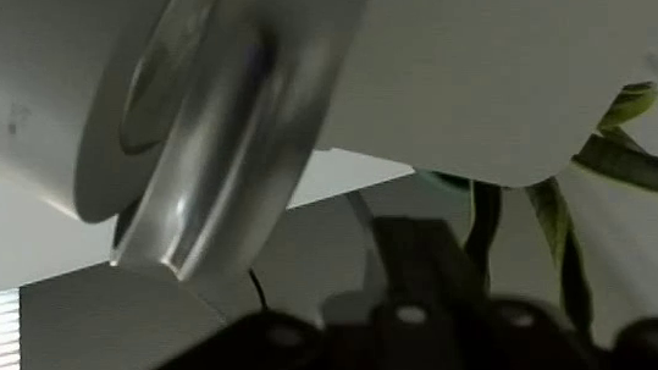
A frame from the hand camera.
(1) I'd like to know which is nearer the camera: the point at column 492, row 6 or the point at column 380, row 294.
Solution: point at column 380, row 294
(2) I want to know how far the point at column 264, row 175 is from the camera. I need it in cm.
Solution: 16.4
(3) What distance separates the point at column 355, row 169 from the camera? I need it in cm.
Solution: 72.1
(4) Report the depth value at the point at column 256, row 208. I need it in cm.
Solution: 16.7
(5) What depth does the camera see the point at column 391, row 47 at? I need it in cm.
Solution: 31.0
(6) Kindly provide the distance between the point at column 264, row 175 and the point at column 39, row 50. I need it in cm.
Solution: 5.0
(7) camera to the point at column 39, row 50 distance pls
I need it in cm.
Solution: 16.7
